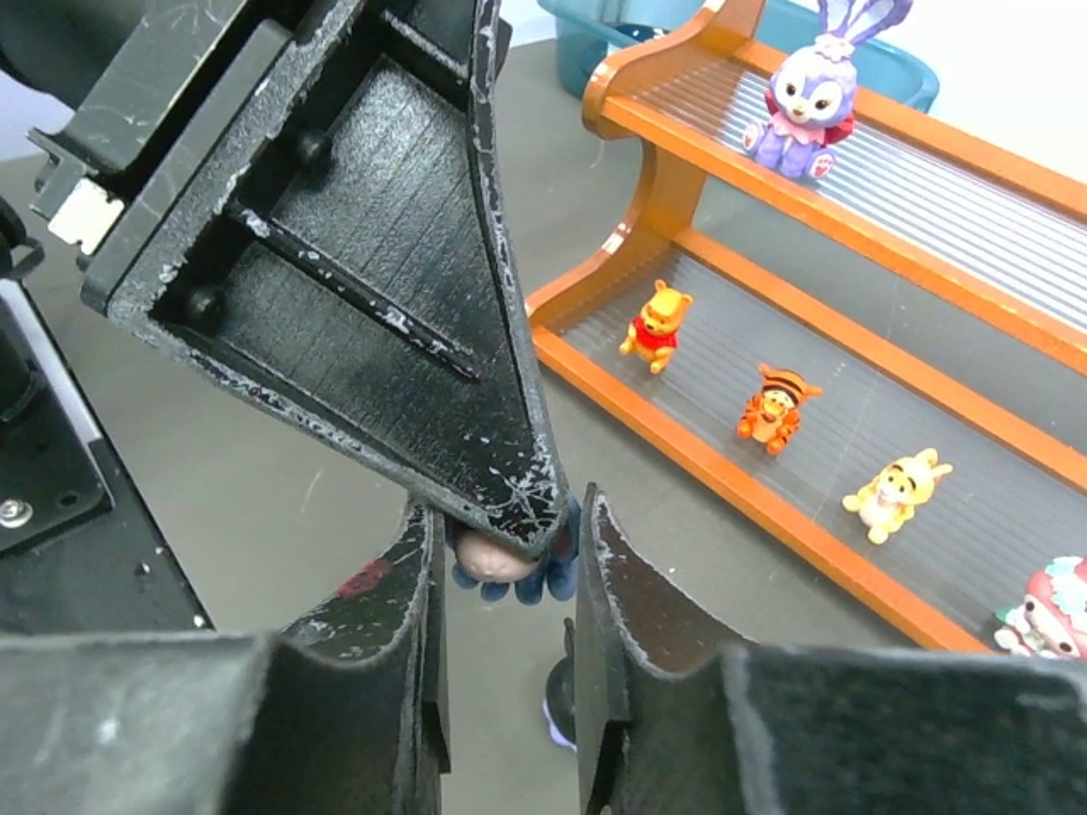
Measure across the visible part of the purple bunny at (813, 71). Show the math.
Physical size: about 3.2 cm
Edge pixels: (787, 58), (855, 92)
Apparent size = sqrt((855 - 787)^2 + (92 - 58)^2) = 76 px
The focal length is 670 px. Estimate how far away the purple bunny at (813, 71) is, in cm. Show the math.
Depth = focal length * physical size / apparent size = 670 * 3.2 / 76 = 28.2 cm
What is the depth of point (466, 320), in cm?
11.6
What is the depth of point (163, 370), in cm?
38.9
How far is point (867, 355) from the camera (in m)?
0.446
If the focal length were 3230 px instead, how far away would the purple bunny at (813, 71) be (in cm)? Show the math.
Depth = focal length * physical size / apparent size = 3230 * 3.2 / 76 = 136.0 cm
